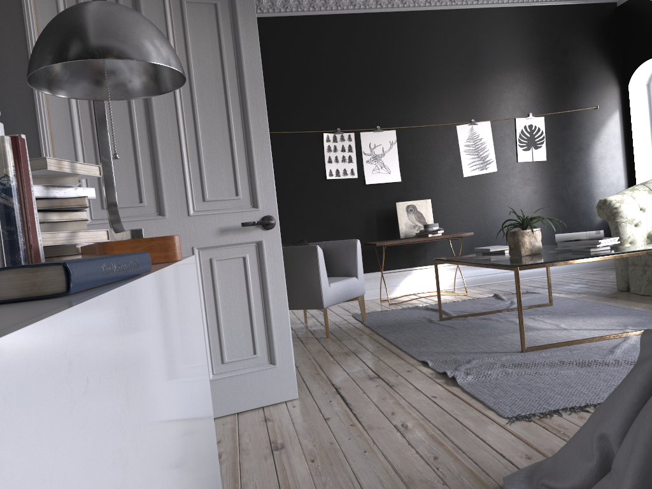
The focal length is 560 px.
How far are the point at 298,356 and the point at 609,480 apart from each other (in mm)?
2832

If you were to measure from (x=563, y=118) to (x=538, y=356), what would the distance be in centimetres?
502

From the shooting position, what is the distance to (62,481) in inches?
12.1

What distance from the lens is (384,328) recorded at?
4.95 metres

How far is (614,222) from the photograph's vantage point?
558 centimetres

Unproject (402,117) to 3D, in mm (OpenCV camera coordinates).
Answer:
(952, -1731, 7065)

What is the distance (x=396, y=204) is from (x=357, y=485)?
5.04 m

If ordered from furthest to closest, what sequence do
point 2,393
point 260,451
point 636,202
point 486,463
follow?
point 636,202 > point 260,451 > point 486,463 > point 2,393

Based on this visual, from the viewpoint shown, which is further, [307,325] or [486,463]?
[307,325]

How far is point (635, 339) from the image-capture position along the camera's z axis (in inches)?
143

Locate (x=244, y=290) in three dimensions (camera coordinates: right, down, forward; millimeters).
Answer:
(-438, 183, 3022)

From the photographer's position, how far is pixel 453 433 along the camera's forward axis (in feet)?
7.87

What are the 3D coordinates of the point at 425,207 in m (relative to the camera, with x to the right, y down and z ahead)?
(1.21, -0.59, 6.84)

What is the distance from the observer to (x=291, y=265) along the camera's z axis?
16.0ft

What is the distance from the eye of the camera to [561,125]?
743 cm

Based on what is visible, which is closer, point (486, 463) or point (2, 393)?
point (2, 393)

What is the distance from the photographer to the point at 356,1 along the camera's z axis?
686cm

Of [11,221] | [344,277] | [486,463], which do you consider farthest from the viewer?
[344,277]

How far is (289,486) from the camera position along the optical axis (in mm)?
2059

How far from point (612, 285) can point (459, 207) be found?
203cm

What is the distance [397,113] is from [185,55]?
4524 millimetres

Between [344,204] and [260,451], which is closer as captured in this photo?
[260,451]

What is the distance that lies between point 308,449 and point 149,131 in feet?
5.59
